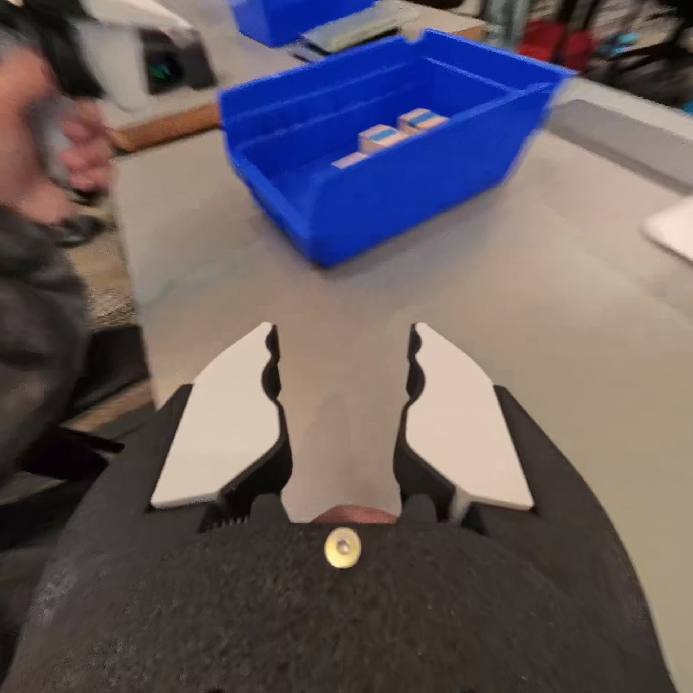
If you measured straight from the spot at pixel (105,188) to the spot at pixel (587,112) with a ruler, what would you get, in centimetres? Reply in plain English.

The distance from the spot at pixel (105,188) to the spot at pixel (587,112) is 64.2cm.

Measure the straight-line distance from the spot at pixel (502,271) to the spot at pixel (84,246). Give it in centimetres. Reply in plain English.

distance from the spot at pixel (502,271) to the spot at pixel (84,246) is roughly 197.4cm

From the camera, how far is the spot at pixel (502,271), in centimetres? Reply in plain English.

The z-distance from the camera to the spot at pixel (502,271) is 28.7cm.

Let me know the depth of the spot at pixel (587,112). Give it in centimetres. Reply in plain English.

Judging by eye, the spot at pixel (587,112) is 44.0cm from the camera.

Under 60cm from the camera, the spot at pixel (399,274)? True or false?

True

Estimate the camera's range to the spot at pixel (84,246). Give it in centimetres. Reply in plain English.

The camera depth at the spot at pixel (84,246) is 149.3cm.

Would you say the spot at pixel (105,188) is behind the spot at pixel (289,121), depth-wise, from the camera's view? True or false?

False

